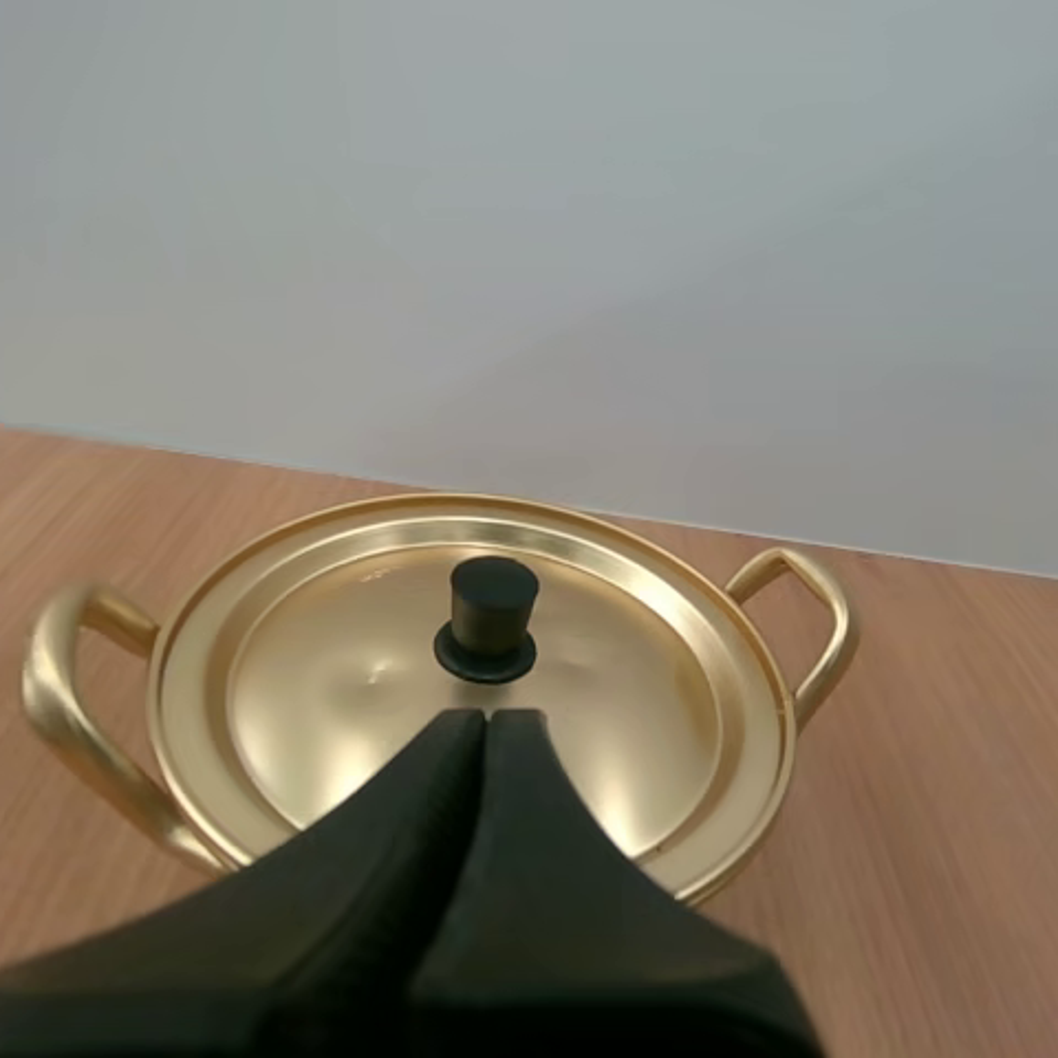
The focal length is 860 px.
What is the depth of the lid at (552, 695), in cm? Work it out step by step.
Real size ≈ 16.8 cm
Opposite edges: (155, 664), (792, 714)
Size in the image = √((792 − 155)² + (714 − 664)²) = 639 px
Distance = focal length × real size / size in the image = 860 × 16.8 / 639 = 22.6 cm
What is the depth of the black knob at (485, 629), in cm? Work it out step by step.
Real size ≈ 3.3 cm
Opposite edges: (483, 682), (488, 556)
Size in the image = √((488 − 483)² + (682 − 556)²) = 126 px
Distance = focal length × real size / size in the image = 860 × 3.3 / 126 = 22.5 cm
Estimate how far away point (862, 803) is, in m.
0.31
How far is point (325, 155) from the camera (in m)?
0.35
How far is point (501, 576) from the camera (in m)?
0.22
